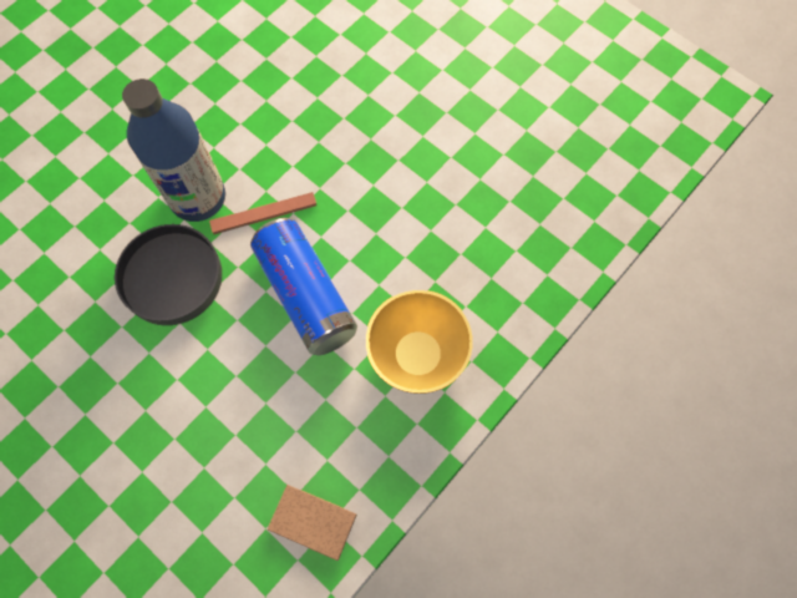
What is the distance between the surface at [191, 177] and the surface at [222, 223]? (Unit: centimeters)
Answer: 8
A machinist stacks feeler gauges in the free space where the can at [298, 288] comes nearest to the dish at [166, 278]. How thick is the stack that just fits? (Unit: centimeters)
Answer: 3
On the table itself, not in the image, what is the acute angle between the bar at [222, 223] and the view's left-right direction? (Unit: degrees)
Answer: 18
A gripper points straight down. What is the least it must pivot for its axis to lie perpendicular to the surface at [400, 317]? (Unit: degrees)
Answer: 55
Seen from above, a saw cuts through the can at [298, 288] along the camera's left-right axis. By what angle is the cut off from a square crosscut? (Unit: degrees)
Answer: 29
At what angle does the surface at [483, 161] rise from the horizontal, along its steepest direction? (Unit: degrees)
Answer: 0
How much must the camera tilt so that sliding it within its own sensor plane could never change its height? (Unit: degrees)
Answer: 20
